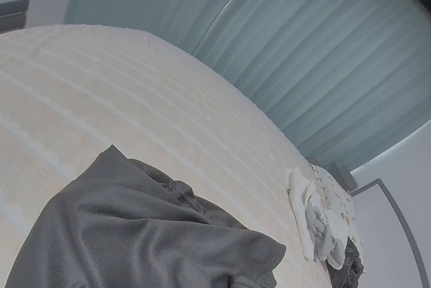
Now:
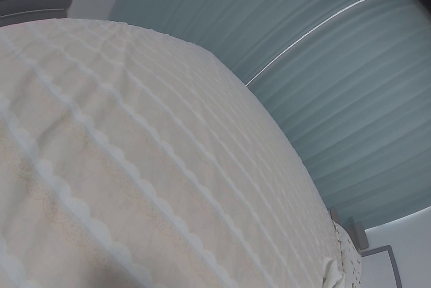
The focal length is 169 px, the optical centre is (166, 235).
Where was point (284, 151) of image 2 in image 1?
[223, 90]
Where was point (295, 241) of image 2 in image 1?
[221, 136]
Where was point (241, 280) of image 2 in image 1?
[104, 129]
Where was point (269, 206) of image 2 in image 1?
[170, 102]
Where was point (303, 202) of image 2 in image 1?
[245, 123]
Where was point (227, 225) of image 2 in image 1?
[95, 100]
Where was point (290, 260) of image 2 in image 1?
[208, 143]
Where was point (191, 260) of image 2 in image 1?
[45, 112]
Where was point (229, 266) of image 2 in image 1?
[89, 119]
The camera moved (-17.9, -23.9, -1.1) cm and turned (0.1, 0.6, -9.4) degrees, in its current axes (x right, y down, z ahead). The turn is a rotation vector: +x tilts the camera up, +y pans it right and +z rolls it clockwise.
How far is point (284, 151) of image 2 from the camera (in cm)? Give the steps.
Same point in image 1: (223, 90)
Lens distortion: too large to triangulate
Depth by eye ≈ 64.2 cm
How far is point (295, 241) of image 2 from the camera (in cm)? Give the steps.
Same point in image 1: (221, 136)
Lens distortion: too large to triangulate
Depth by eye ≈ 39.1 cm
